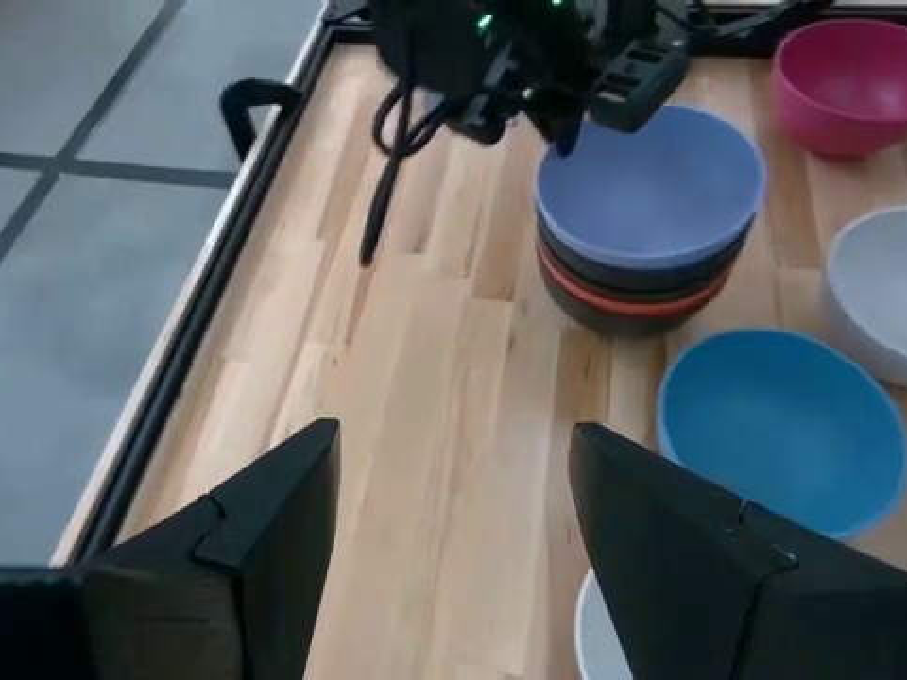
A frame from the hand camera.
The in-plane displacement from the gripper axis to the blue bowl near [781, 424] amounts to 26.5 cm right and 15.4 cm down.
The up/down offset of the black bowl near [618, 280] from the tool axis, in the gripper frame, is 4.3 cm down.
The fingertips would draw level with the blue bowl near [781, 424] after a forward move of 31.0 cm.
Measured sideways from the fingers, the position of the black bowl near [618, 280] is 12.8 cm right.
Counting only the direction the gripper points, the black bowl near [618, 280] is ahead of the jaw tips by 30.3 cm.
